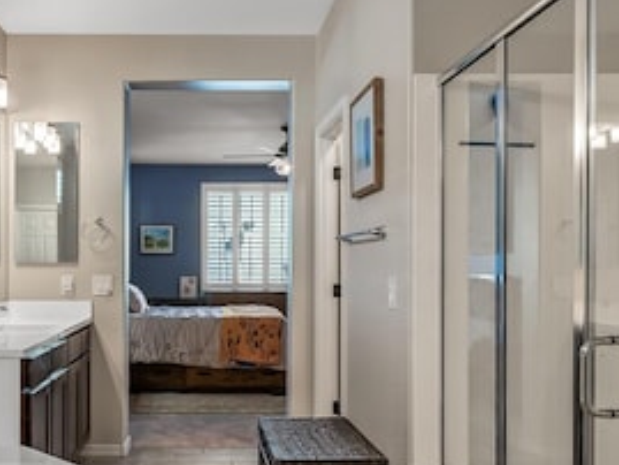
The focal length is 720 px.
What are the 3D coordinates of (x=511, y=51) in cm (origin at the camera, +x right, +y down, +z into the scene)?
(56, -51, 220)

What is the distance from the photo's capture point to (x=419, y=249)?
8.50ft

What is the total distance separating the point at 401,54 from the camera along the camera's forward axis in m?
2.74

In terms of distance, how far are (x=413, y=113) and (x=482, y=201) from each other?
1.36 feet

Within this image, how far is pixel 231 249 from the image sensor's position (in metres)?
9.59

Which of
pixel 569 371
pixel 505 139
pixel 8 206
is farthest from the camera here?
pixel 8 206

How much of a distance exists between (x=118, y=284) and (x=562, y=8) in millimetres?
3185

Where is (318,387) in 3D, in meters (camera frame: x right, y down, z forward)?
(0.04, 0.98, 4.51)

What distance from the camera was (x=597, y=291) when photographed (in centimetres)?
183

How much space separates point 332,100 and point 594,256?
8.15ft

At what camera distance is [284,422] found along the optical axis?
3.45 m

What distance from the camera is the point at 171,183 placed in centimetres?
956

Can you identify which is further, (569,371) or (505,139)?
(505,139)

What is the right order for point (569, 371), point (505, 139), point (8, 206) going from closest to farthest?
point (569, 371)
point (505, 139)
point (8, 206)

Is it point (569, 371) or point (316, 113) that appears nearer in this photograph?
point (569, 371)

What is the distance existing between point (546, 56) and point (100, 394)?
132 inches

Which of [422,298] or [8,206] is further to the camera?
[8,206]

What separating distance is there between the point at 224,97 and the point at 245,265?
3.76 meters

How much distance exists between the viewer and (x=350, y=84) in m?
3.60

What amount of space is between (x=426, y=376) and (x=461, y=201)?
2.01 ft

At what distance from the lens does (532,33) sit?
210 centimetres

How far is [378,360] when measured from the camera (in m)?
3.06

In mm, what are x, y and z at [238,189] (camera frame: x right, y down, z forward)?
(-995, -562, 9680)
